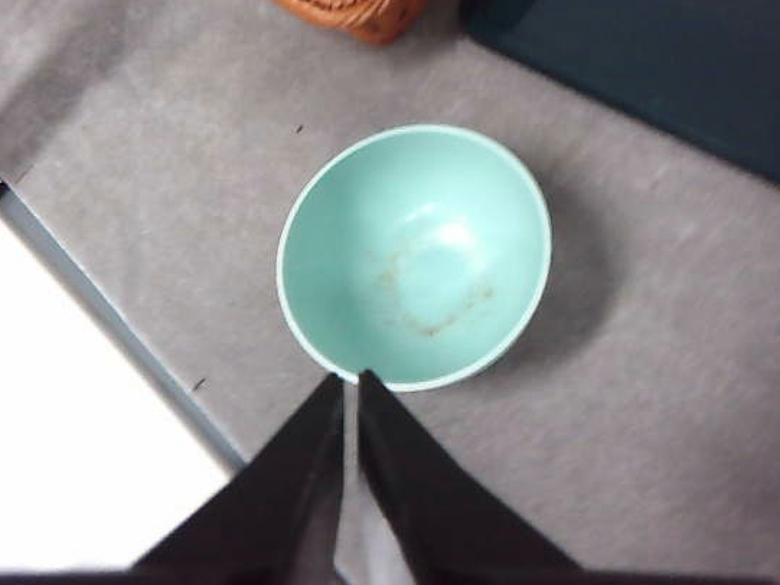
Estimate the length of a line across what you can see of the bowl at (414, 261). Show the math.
Real size ≈ 12.1 cm
Edge pixels: (277, 257), (550, 257)
Apparent size = 550 - 277 = 273 px
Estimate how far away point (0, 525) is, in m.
0.358
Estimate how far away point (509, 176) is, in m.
0.297
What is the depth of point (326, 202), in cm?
31.7
